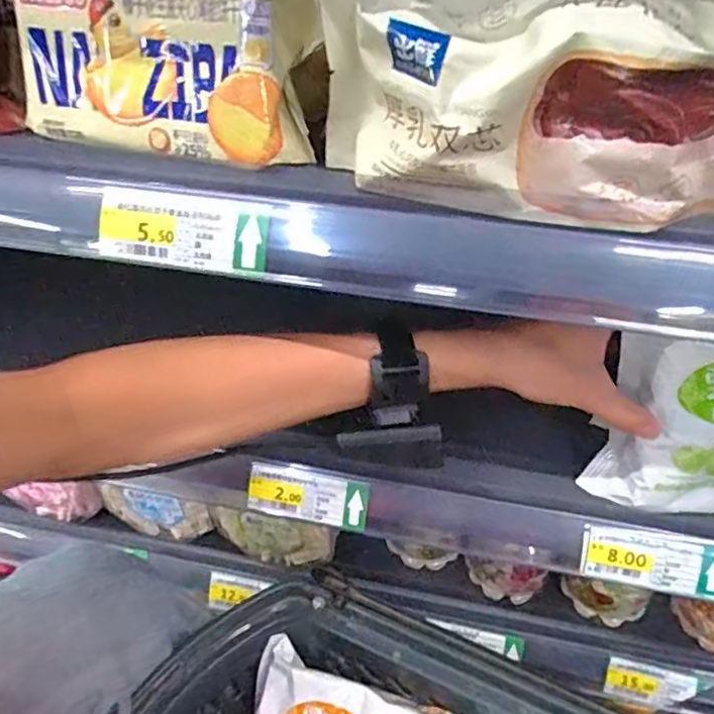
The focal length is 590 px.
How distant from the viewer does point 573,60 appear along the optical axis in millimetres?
229

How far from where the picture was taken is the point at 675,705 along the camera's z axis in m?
0.525

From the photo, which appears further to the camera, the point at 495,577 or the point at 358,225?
the point at 495,577

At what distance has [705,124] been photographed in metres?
0.242

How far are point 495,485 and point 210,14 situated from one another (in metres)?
0.349

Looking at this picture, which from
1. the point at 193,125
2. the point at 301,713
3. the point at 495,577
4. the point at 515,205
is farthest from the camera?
the point at 495,577

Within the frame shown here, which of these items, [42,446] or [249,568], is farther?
[249,568]

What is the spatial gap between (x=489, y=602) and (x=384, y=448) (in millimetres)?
243

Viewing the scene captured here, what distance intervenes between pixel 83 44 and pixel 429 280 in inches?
8.76

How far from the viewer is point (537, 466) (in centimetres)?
44.7

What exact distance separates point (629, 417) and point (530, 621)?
283mm

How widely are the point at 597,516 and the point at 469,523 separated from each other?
0.091 metres

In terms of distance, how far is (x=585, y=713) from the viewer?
0.429 metres

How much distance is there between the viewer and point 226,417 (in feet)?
1.141

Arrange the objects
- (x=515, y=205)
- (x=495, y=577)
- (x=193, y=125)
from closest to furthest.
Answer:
1. (x=515, y=205)
2. (x=193, y=125)
3. (x=495, y=577)

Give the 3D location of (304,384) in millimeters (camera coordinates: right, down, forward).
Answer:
(-31, 16, 350)

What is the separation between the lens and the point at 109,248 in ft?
1.060

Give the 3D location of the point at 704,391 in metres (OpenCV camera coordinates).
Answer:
(0.216, 0.021, 0.356)

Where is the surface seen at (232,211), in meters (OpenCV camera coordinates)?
(-0.065, -0.077, 0.312)

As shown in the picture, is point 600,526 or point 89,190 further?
point 600,526

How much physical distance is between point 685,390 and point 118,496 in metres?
0.524

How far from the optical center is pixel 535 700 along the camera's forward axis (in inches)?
17.43

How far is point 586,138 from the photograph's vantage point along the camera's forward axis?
251 millimetres
